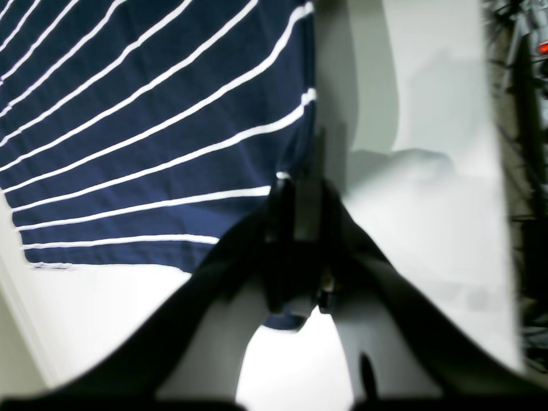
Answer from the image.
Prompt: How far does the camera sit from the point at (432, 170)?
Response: About 14.2 cm

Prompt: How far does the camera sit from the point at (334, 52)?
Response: About 15.0 cm

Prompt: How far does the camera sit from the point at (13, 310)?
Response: About 59.8 cm

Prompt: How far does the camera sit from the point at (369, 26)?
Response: About 13.9 cm

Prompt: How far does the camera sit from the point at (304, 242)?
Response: About 9.3 cm

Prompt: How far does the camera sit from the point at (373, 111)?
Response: About 14.8 cm

